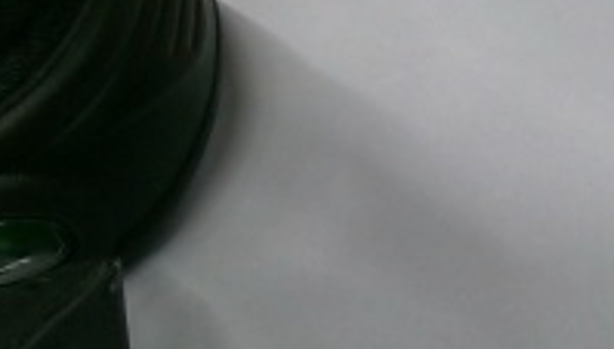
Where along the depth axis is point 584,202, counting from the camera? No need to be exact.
Approximately 0.11 m.

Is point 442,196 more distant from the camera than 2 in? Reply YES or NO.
YES

